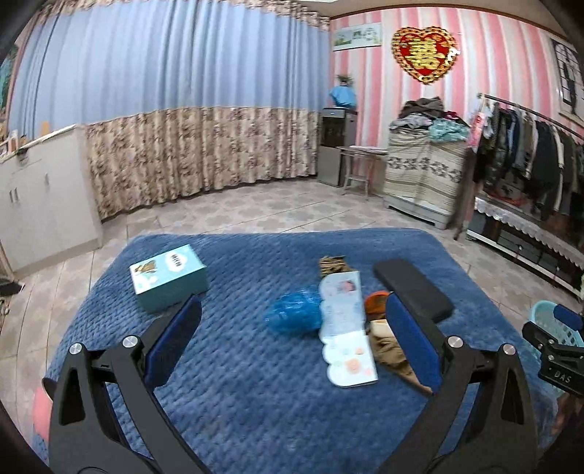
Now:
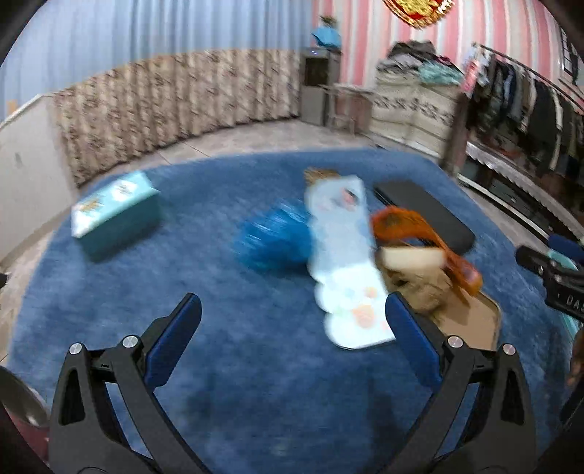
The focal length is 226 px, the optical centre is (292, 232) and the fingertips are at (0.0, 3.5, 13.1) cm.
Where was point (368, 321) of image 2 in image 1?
[356, 370]
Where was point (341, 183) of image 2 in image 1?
[345, 276]
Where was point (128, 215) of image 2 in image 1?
[180, 281]
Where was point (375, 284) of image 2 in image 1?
[362, 345]
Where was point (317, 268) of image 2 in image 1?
[324, 334]
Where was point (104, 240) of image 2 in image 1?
[159, 298]
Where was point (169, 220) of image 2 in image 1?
[214, 290]
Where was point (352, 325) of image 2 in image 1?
[344, 372]
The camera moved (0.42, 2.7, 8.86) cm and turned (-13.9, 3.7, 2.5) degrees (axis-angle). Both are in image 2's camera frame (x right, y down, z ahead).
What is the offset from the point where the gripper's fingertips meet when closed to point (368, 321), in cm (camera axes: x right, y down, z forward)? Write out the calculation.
Match in image 1: (356, 370)
Lens distortion: too large to triangulate
Depth: about 14.5 cm
Right of the camera: about 5.4 cm
Down from the camera: about 6.4 cm
Offset = (right, down, depth) - fingertips = (5.4, 6.4, 14.5) - (0.0, 3.5, 13.1) = (5.4, 2.9, 1.4) cm
If I closed now, would that point be between the fingertips? no
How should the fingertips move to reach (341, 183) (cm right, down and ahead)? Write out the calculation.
Match in image 1: (345, 276)
Lens distortion: too large to triangulate
Depth: about 18.9 cm
Right of the camera = (x - centre x) * depth / focal length = (341 - 292) * 18.9 / 226 = 4.1 cm
Down from the camera = (y - centre y) * depth / focal length = (183 - 232) * 18.9 / 226 = -4.1 cm
Offset = (right, down, depth) - fingertips = (4.1, -4.1, 18.9) - (0.0, 3.5, 13.1) = (4.1, -7.6, 5.8) cm
If I closed now, would that point be between the fingertips? no
